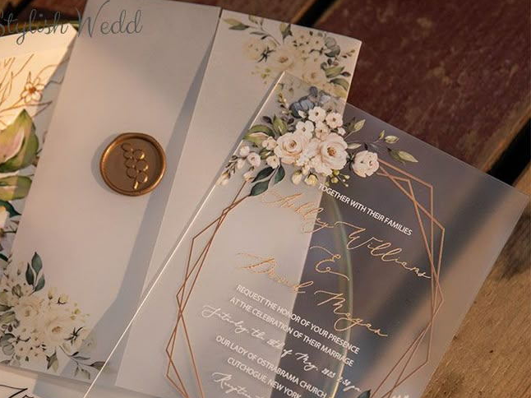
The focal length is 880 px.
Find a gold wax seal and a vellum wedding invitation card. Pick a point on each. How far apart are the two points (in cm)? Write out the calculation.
Gold wax seal: at (133, 164), depth ≈ 40.1 cm
Vellum wedding invitation card: at (308, 305), depth ≈ 39.2 cm
Difference in the image plane ≈ 10.2 cm
Depth difference = 40.1 - 39.2 = 0.9 cm
Straight-line distance = √(difference in the image plane² + depth difference²) = √(10.2² + 0.9²) = 10.2 cm
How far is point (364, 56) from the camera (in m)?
0.42
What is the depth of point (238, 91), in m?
0.40
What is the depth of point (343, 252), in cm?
39.4
